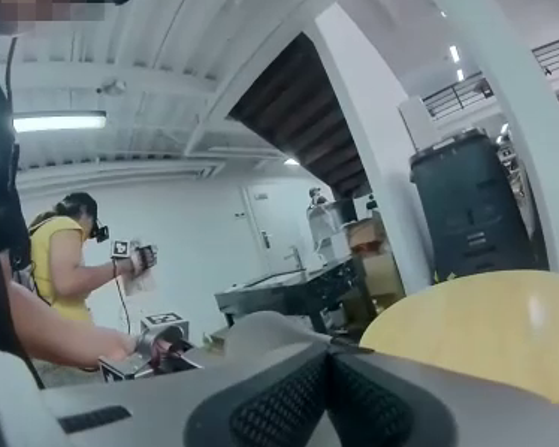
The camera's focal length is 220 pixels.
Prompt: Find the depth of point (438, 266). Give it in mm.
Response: 1016 mm

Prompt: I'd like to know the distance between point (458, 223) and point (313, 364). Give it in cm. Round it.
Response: 119 cm

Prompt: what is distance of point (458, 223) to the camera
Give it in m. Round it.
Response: 0.90 m

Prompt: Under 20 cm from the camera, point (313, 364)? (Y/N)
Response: Y

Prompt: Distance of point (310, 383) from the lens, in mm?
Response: 84 mm

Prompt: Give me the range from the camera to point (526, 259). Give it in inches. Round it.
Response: 26 in

